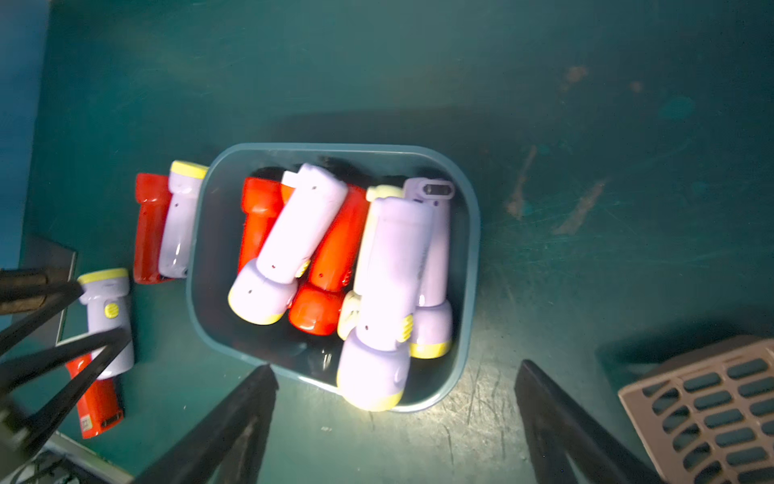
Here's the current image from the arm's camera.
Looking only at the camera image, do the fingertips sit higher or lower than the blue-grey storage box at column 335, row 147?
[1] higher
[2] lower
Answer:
2
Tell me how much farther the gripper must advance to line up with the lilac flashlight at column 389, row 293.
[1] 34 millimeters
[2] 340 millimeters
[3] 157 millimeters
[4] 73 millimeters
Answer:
4
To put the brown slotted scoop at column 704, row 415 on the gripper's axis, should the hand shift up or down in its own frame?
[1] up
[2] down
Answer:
2
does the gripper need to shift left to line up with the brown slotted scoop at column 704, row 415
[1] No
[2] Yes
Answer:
1
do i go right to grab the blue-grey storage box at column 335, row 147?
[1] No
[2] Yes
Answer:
1
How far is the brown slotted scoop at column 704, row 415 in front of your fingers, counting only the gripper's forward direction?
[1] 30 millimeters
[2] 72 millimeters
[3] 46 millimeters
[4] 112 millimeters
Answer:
3
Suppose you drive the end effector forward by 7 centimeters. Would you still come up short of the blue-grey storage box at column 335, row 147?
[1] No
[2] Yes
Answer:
2
